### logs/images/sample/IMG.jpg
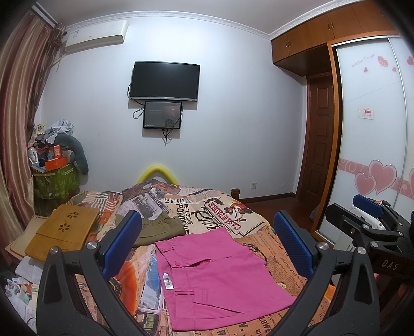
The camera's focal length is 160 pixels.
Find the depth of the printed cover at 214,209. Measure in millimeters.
846 mm
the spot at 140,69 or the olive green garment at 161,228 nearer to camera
the olive green garment at 161,228
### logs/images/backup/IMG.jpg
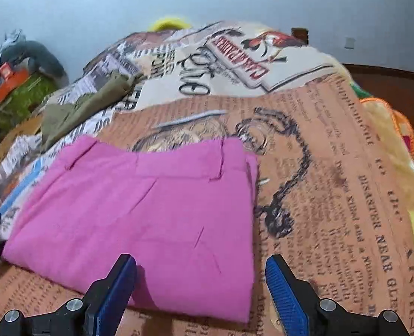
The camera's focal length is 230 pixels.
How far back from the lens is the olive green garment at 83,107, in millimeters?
415 mm
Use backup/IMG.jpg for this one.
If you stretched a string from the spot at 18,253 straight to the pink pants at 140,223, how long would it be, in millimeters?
117 mm
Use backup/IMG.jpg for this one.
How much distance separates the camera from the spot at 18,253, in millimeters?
136 mm
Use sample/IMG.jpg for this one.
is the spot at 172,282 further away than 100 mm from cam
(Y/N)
Y
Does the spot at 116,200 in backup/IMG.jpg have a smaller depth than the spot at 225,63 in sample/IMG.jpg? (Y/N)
Y
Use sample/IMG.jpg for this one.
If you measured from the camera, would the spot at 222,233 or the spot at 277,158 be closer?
the spot at 222,233
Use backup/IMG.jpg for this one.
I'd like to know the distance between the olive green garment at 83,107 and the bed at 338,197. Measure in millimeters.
463 mm
